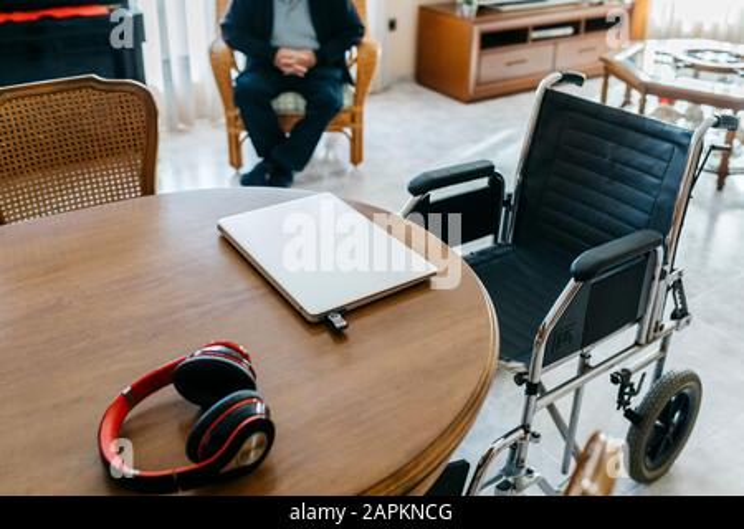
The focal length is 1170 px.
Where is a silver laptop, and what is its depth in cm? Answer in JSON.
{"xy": [324, 255], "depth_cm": 182.2}
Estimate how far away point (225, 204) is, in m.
2.004
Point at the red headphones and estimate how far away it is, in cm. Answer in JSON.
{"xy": [212, 432], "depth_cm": 146.3}
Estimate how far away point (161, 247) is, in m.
1.869
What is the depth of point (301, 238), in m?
1.866
